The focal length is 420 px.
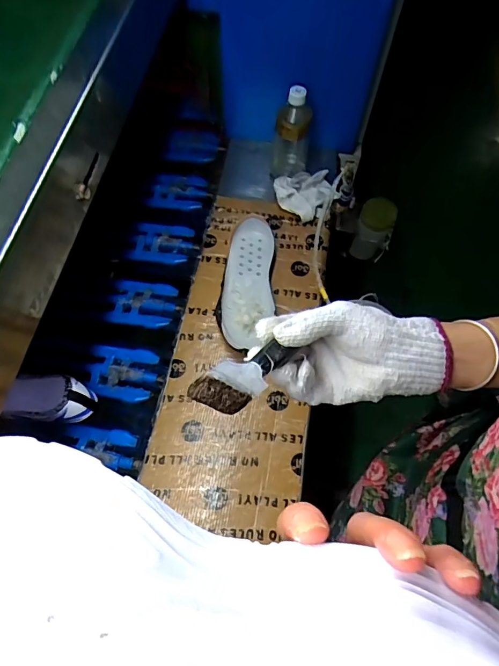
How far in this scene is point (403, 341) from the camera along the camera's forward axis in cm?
34.0

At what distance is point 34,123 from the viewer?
0.39m

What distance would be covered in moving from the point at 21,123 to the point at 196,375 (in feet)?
1.34

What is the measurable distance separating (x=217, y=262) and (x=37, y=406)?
0.37 metres

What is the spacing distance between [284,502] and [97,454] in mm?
291

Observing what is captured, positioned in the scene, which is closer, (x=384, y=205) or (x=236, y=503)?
(x=236, y=503)

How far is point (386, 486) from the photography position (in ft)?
1.76

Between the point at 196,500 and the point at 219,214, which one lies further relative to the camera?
the point at 219,214

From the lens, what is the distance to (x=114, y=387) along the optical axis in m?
0.71

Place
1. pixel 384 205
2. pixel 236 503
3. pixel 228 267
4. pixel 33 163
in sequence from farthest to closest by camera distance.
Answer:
pixel 384 205 > pixel 228 267 > pixel 236 503 > pixel 33 163

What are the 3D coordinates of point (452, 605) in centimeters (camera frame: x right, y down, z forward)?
(7.0, 9.4, 14.8)

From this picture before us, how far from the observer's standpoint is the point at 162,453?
0.63m

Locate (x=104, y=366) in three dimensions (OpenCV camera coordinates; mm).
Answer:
(-246, 57, 721)

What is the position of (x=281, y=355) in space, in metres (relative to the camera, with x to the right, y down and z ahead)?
(0.025, 0.018, 0.328)

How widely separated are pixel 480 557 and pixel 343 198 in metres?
0.63

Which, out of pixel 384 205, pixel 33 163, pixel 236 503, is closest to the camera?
pixel 33 163

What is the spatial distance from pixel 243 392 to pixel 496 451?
0.17 m

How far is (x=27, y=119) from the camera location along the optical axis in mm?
389

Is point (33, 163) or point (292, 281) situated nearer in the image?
point (33, 163)

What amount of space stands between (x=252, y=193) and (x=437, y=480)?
60.1 centimetres

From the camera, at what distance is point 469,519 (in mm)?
298

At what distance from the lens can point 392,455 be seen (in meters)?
0.55

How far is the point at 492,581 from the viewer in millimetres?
251
